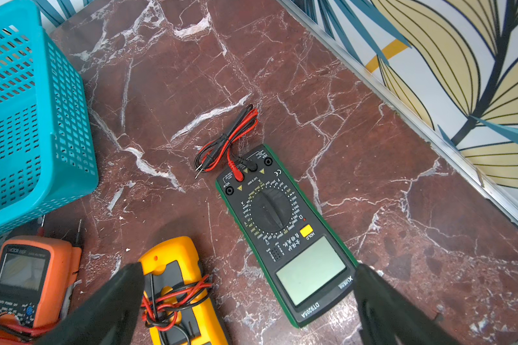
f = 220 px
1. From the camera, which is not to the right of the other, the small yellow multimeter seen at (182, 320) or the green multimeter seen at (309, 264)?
The small yellow multimeter
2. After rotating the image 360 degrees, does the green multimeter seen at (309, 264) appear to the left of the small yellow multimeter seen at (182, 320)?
No
